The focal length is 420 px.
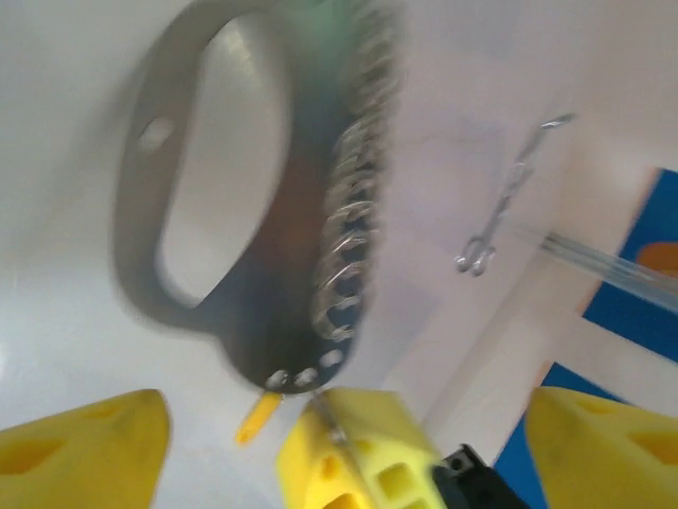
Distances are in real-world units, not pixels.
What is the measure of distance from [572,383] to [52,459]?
2.869ft

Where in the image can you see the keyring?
(255, 308)

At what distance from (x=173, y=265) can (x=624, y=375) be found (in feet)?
2.80

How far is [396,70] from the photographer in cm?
24.9

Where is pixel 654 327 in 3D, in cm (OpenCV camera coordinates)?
(60.2, 14.0, 78.8)

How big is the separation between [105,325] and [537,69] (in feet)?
1.45

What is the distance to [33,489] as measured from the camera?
5.8cm

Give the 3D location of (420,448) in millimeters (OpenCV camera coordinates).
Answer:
(24, 59, 125)

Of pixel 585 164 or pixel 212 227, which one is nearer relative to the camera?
pixel 212 227

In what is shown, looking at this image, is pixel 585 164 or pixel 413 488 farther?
pixel 585 164

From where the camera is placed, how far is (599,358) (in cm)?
78.1

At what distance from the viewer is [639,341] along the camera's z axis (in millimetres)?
781

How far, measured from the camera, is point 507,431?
749 millimetres

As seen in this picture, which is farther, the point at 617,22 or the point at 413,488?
the point at 617,22

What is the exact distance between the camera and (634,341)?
0.78m

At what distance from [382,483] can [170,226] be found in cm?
13.1

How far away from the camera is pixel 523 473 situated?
70.8cm

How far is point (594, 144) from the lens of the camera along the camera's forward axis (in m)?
0.68
